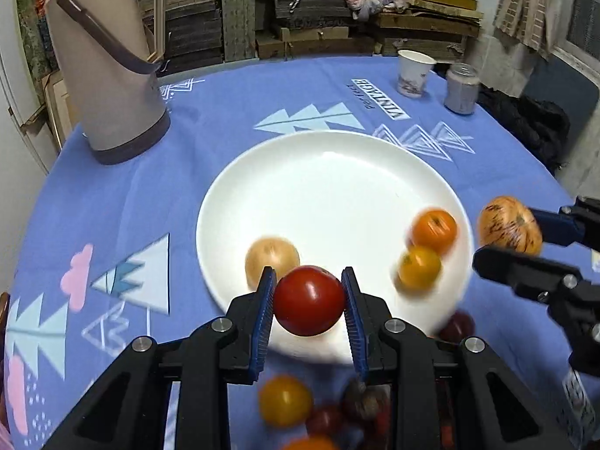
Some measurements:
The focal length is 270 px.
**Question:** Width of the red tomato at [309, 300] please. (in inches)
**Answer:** 1.2 in.

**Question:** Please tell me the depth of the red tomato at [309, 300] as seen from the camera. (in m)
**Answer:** 0.100 m.

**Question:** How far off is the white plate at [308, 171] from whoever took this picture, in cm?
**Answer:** 31.1 cm.

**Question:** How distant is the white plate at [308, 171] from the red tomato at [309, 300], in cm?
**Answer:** 22.5 cm.

